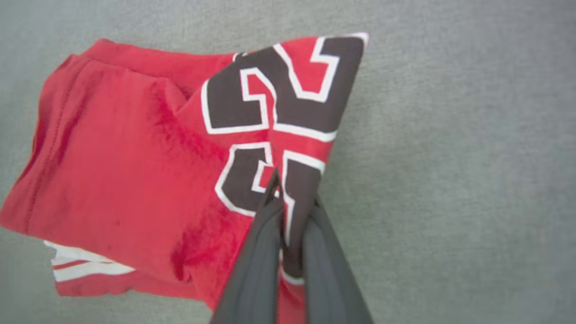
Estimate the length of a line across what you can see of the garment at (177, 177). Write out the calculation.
Actual size ≈ 16.5 cm
Endpoints: (166, 294), (190, 54)
Size in the image = √((190 - 166)² + (294 - 54)²) = 241 px
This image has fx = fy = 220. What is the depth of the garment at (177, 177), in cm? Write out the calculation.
Depth = focal length · actual size / size in the image = 220 · 16.5 / 241 = 15.1 cm
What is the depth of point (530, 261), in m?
0.11
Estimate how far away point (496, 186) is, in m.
0.12
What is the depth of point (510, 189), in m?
0.12
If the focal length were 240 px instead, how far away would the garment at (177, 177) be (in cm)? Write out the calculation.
Depth = focal length · actual size / size in the image = 240 · 16.5 / 241 = 16.4 cm
